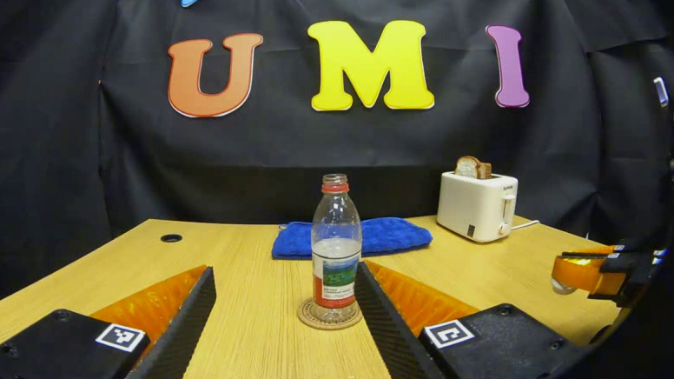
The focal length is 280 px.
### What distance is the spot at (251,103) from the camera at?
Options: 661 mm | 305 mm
661 mm

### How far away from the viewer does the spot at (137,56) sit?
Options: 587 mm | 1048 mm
587 mm

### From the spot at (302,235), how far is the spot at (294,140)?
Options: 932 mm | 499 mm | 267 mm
267 mm

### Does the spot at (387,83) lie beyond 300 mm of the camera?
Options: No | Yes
Yes

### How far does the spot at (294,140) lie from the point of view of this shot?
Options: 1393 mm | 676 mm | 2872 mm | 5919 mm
676 mm

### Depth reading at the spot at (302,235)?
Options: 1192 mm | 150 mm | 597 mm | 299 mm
597 mm

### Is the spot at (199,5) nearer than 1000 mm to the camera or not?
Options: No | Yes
Yes

